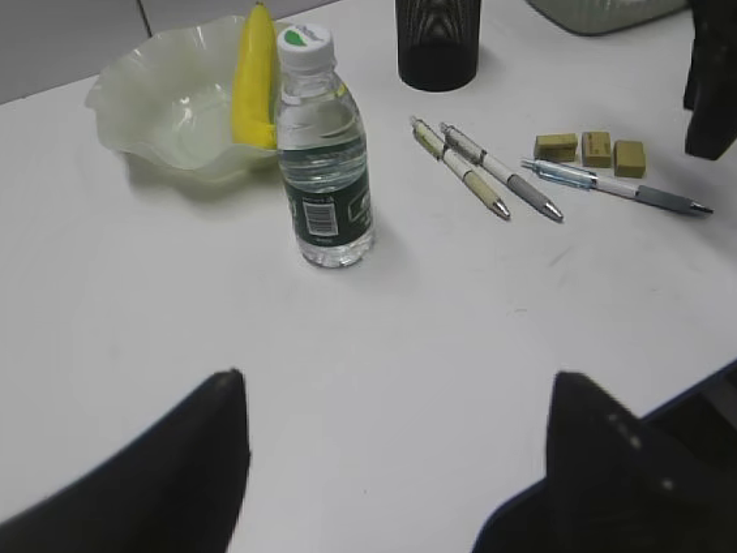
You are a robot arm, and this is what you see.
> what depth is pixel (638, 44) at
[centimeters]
63.2
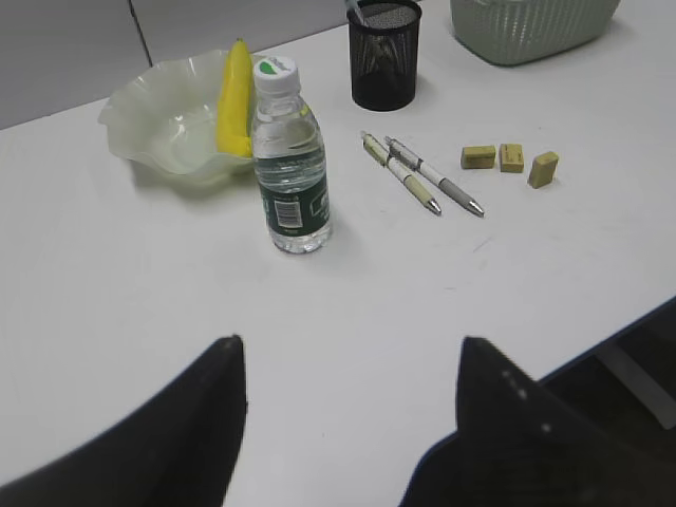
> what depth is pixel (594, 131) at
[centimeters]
56.6
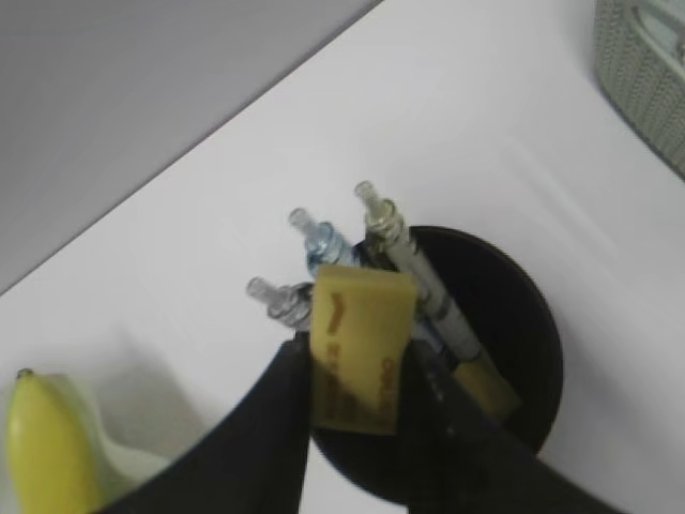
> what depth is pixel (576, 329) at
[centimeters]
24.7
